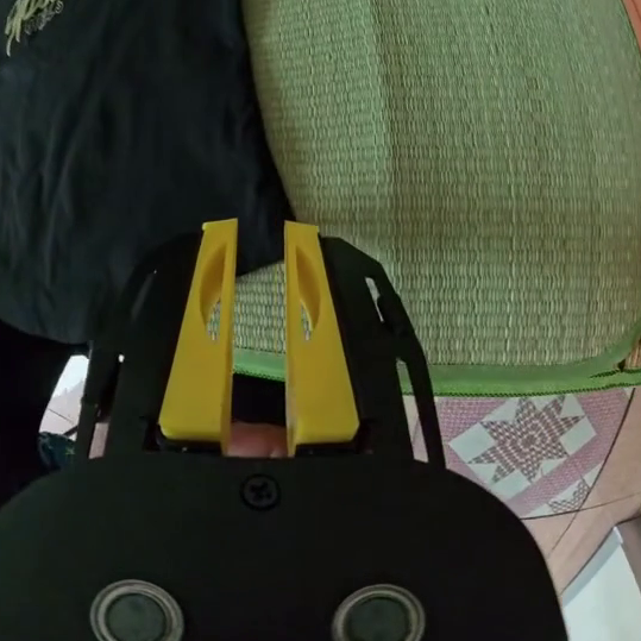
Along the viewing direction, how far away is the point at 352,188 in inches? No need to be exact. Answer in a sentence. Relative to the camera, the point at 352,188 sits at a depth of 8 inches.
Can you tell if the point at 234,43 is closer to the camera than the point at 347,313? No.
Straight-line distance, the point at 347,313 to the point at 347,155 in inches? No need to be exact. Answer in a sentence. distance from the point at 347,313 to the point at 347,155 is roughly 6 inches
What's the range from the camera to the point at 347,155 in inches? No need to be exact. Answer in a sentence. The range from the camera to the point at 347,155 is 7 inches.
